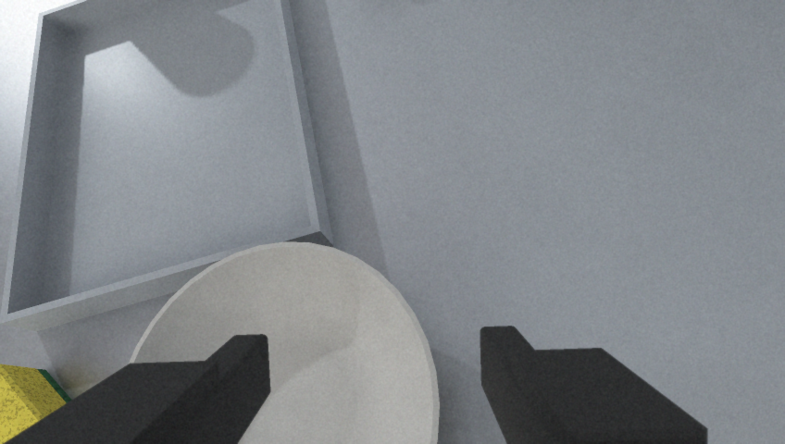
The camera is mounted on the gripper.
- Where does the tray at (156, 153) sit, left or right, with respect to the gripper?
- left
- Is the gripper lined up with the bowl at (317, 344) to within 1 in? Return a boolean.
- false
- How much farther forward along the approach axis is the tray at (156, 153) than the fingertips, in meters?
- approx. 0.210 m
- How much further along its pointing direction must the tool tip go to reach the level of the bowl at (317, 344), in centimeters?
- approx. 12.2 cm
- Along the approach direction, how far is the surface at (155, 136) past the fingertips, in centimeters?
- approx. 21.7 cm
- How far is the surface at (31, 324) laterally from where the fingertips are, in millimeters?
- left 234 mm
